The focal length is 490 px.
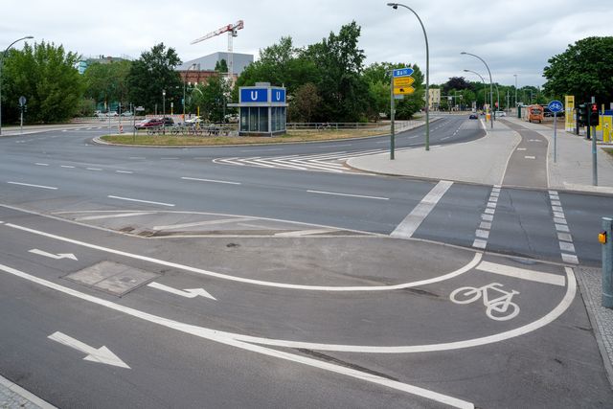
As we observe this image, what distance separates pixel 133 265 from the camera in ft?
27.2

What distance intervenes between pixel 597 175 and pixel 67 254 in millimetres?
18778

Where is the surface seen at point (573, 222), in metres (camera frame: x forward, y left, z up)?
(11.95, -6.55, -0.45)

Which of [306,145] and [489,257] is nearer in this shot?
[489,257]

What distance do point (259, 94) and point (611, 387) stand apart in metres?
40.4

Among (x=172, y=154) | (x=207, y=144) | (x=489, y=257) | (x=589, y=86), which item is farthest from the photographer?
(x=589, y=86)

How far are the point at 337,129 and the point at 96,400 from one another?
56.4 meters

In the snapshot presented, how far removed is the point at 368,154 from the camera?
98.8ft

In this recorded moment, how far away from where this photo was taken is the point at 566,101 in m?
50.2

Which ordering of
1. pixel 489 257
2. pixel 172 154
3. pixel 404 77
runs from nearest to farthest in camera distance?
pixel 489 257
pixel 404 77
pixel 172 154

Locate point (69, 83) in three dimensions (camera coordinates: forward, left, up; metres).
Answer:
(69.50, 33.83, 17.22)

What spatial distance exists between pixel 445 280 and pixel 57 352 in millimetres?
5497

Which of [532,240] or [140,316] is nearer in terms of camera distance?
[140,316]

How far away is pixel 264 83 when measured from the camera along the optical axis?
44656 mm

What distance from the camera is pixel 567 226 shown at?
37.9 feet

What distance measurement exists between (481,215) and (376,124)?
58496 millimetres

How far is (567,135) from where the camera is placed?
45.6 metres

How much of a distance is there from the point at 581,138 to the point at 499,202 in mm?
32968

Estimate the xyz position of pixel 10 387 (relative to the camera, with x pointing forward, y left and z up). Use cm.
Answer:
(458, 279, -172)

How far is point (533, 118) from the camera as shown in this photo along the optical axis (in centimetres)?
7606

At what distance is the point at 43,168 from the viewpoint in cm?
2259

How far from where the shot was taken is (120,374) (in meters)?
4.85
